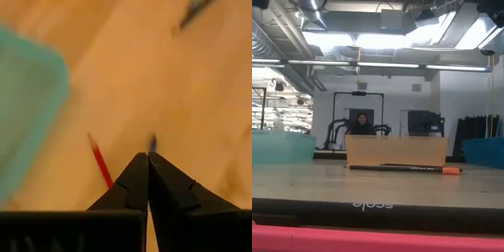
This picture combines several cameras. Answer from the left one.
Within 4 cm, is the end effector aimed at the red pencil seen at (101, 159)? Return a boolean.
False

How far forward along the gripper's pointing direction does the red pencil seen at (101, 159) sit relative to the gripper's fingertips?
164 mm.

